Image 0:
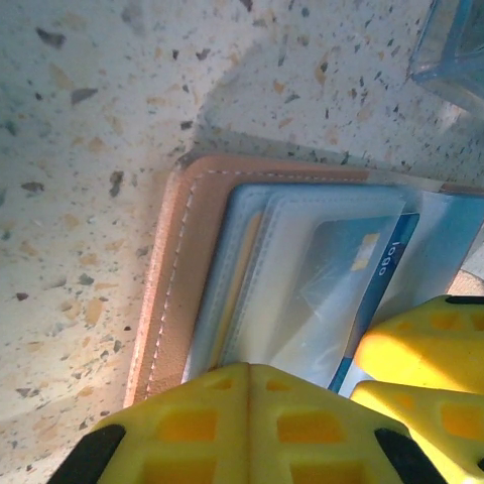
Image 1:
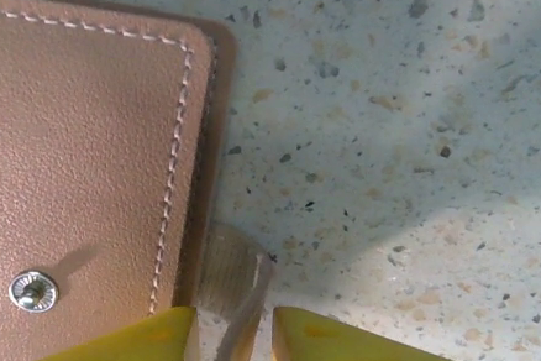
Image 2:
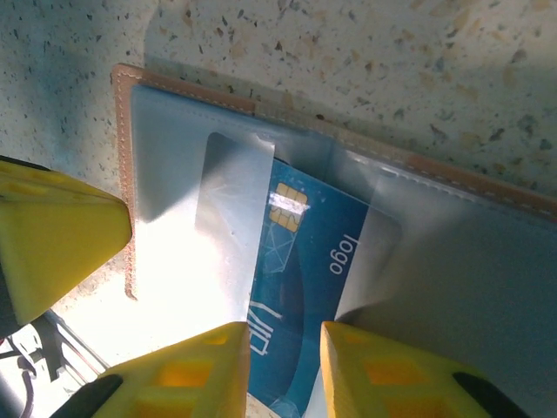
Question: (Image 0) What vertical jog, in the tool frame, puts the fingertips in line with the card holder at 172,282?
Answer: A correction of 3.4 centimetres up.

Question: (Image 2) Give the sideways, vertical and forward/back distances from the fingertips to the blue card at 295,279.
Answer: Approximately 0.3 centimetres to the right, 1.5 centimetres up and 0.7 centimetres forward.

